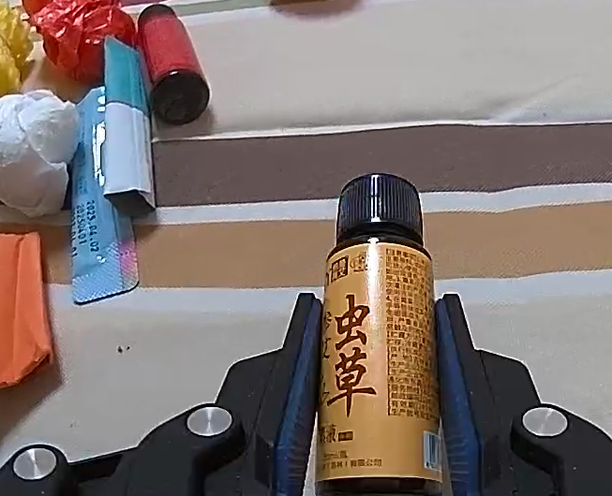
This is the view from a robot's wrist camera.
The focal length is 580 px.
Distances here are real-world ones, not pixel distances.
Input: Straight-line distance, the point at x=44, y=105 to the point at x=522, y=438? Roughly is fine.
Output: 0.18 metres
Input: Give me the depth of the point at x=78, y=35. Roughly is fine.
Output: 0.22 metres
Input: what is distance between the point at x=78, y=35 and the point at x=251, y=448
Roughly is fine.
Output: 0.20 metres
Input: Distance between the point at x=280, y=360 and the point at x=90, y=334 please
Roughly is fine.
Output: 0.09 metres
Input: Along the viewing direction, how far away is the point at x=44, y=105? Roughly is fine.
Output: 0.18 metres
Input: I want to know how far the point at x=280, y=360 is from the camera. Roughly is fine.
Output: 0.10 metres
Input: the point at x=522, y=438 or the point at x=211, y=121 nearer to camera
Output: The point at x=522, y=438
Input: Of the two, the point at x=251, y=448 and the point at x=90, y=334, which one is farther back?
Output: The point at x=90, y=334
